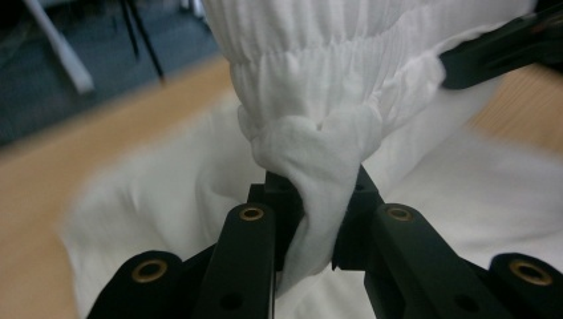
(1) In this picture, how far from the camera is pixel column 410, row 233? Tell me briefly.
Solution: That's 6.4 centimetres.
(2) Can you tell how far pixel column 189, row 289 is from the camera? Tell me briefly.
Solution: Roughly 6.1 centimetres from the viewpoint.
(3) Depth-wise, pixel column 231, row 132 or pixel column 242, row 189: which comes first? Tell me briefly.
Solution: pixel column 242, row 189
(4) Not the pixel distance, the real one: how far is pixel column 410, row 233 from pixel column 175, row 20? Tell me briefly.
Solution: Roughly 200.1 centimetres.
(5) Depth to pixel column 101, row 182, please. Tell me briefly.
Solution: Roughly 27.5 centimetres from the viewpoint.
